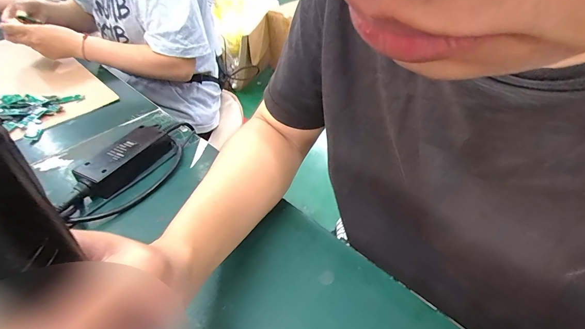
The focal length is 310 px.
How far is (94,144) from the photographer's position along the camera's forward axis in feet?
1.619

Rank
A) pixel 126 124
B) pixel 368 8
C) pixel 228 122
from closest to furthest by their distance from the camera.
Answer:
1. pixel 368 8
2. pixel 126 124
3. pixel 228 122

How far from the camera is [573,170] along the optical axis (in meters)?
0.160

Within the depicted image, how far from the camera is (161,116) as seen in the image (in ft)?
1.748

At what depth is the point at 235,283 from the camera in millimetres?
286

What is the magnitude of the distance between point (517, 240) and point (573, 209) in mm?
42

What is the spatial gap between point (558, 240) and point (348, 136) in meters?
0.175

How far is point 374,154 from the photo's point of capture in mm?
293

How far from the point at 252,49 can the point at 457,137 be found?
6.366 ft

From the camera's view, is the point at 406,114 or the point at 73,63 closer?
the point at 406,114

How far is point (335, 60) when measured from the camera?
280mm

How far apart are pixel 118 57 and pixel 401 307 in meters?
0.711

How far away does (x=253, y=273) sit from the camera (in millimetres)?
296

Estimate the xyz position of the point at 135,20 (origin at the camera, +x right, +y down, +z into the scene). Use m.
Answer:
(-0.348, -0.320, 0.688)

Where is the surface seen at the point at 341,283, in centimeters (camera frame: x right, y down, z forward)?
(4.6, 11.2, 28.9)

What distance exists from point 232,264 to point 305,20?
0.243m

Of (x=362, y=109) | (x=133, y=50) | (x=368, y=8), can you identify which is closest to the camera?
(x=368, y=8)

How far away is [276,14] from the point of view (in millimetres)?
2141

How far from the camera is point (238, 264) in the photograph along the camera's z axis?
11.76 inches

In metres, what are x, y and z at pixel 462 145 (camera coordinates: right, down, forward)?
(0.109, -0.012, 0.197)

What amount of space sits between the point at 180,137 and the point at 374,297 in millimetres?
353

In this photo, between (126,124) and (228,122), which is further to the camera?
(228,122)

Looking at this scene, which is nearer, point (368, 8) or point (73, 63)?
point (368, 8)
